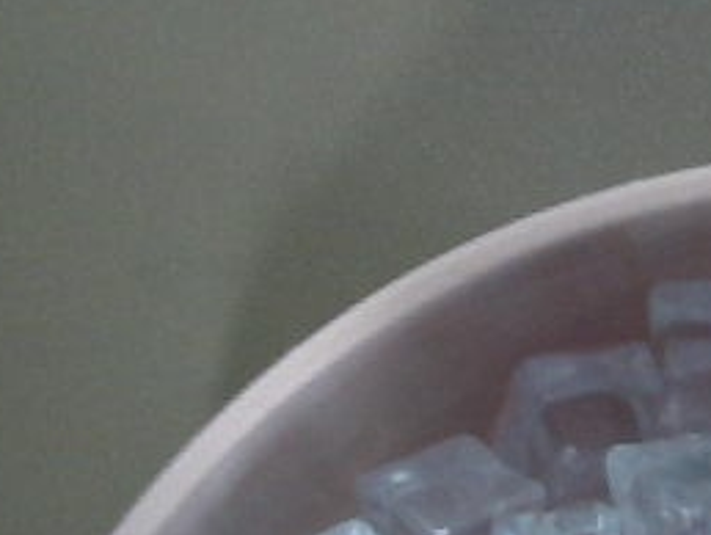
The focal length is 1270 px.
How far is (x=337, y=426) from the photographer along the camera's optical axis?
0.17 m

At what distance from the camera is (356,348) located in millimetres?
137

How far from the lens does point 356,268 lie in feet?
0.78

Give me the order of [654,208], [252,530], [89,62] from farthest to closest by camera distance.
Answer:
[89,62] → [252,530] → [654,208]

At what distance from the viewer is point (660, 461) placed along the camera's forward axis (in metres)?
0.17

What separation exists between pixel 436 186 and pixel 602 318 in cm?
6.4

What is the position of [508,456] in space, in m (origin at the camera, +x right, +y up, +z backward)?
(0.023, -0.028, -0.190)

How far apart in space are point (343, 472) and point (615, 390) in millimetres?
41

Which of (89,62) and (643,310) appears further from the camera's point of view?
(89,62)

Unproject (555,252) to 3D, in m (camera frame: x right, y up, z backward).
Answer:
(0.022, 0.002, -0.138)

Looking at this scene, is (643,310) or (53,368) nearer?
(643,310)

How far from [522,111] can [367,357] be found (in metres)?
0.10

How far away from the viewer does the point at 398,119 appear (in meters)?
0.24

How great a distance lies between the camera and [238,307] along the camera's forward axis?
0.24 m

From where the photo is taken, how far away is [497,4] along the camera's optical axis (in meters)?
0.23

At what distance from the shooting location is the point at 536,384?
187 millimetres

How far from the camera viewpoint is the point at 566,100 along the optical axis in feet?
0.76

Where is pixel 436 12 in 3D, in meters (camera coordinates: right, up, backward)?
(0.015, 0.047, -0.235)

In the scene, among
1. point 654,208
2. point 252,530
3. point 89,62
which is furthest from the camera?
point 89,62

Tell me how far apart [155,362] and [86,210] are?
0.100 ft

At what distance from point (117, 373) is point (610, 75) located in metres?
0.11

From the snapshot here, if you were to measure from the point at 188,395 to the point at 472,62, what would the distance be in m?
0.08
